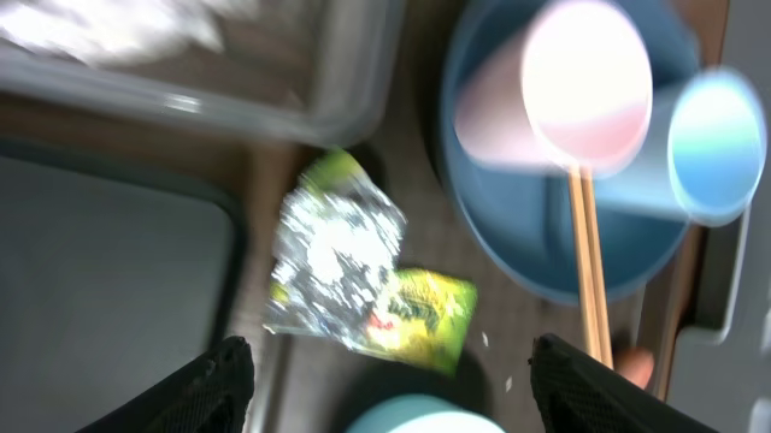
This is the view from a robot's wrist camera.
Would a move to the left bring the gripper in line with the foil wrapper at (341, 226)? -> Yes.
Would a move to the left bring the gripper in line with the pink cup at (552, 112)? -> No.
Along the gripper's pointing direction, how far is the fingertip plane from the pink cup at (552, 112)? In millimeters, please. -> 114 mm.
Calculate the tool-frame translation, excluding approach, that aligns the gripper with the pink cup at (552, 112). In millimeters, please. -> Right 77 mm, then up 36 mm.
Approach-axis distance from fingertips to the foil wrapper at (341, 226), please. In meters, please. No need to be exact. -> 0.10 m.
